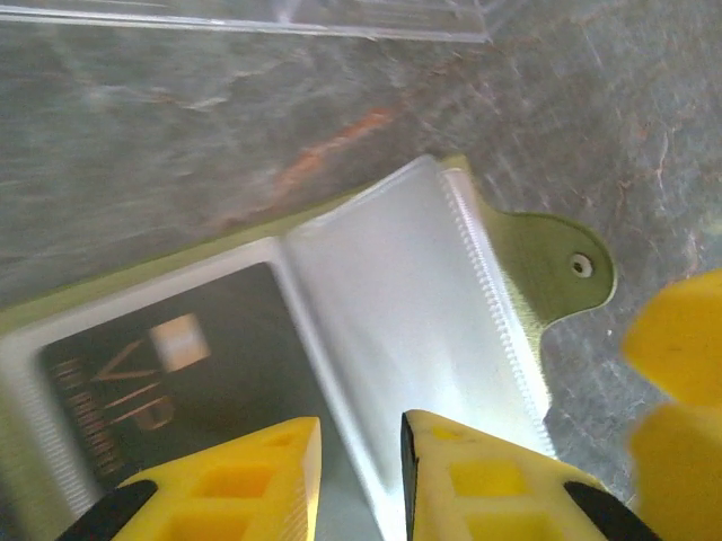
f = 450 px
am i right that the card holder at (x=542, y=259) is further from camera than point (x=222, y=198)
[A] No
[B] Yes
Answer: B
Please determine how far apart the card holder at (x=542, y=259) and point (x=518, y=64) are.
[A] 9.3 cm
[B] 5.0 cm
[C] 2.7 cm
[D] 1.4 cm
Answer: A
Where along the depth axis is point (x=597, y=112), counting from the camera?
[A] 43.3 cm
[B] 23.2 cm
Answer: B
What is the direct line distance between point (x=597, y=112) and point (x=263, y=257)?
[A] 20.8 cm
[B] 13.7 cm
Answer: A
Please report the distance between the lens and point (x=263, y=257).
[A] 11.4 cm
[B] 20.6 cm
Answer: A
